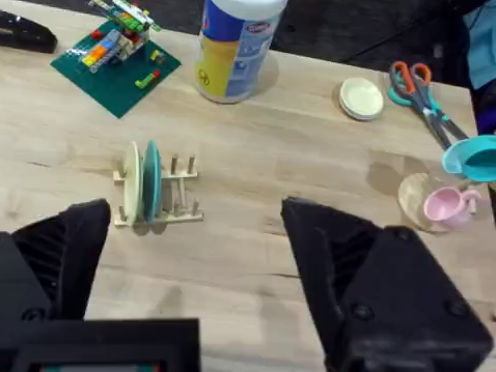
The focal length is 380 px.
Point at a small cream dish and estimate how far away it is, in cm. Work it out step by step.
Pixel: (361, 99)
Edges: (338, 98), (383, 98)
Size in pixels = 383 - 338 = 45 px
True size ≈ 8.2 cm
Distance = focal length · true size / size in pixels = 380 · 8.2 / 45 = 69.2 cm
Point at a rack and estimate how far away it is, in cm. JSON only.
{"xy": [181, 196], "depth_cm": 57.4}
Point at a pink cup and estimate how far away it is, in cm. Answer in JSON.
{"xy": [443, 204], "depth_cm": 56.7}
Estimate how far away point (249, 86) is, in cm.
62.6
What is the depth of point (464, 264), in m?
0.584
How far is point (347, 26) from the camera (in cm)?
202.6
